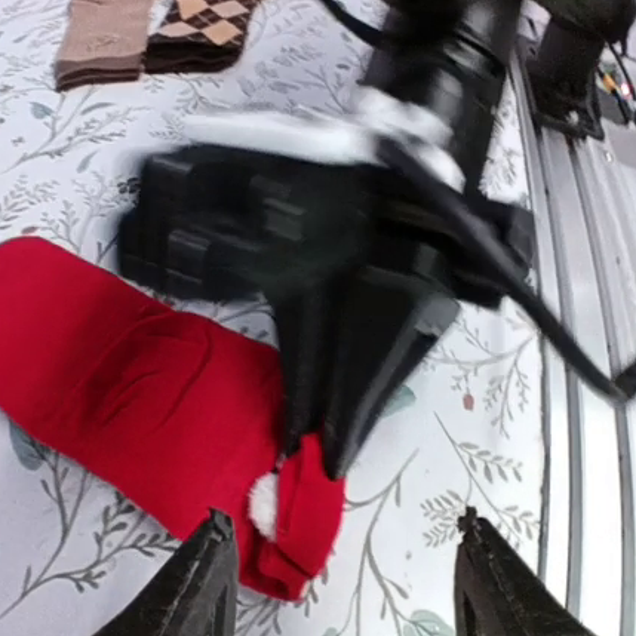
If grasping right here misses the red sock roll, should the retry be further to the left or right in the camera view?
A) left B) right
A
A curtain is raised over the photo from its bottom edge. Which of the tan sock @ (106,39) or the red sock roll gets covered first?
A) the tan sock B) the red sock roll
B
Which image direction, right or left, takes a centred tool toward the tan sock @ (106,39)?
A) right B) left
B
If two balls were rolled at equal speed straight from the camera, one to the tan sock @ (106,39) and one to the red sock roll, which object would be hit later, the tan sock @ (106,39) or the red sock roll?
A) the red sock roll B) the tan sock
B
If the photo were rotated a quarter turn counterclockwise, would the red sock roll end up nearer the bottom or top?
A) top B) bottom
B
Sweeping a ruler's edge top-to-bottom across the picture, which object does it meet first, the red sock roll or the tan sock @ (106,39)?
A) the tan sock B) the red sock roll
A
